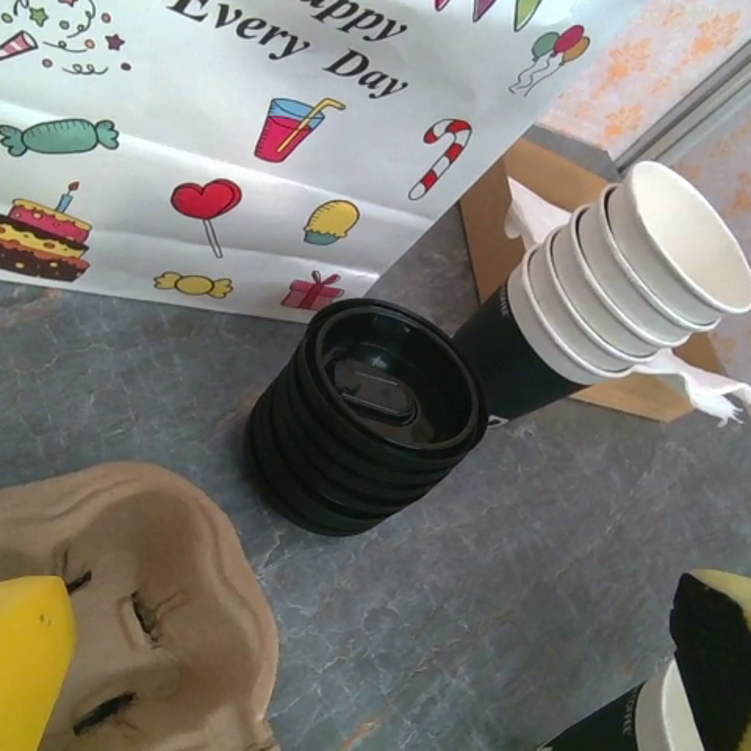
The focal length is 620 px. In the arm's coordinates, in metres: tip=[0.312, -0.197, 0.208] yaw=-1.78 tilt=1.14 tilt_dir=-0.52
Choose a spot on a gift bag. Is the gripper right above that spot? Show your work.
Gift bag: pixel (233, 155)
Spot straight below the gripper: (106, 706)
Offset right in the picture ~ -0.014 m (as if seen from straight overhead; perspective puts the point's pixel right of the landing spot)
Offset up in the picture ~ 0.189 m
Picture right, in the arm's axes = (cos(yaw), sin(yaw)) = (cos(-1.78), sin(-1.78)) = (-0.208, -0.978)
Picture up, in the arm's axes = (-sin(yaw), cos(yaw)) = (0.978, -0.208)
Move = offset right * picture right + offset up * picture up = -0.014 * (-0.208, -0.978) + 0.189 * (0.978, -0.208) = (0.188, -0.026) m
Goal = tip + move = (0.312, -0.197) + (0.188, -0.026) = (0.500, -0.223) m
Distance to move = sqrt(0.188**2 + (-0.026)**2) = 0.190 m
Lined up (within 0.02 m)? 0.190 >= 0.02, so no
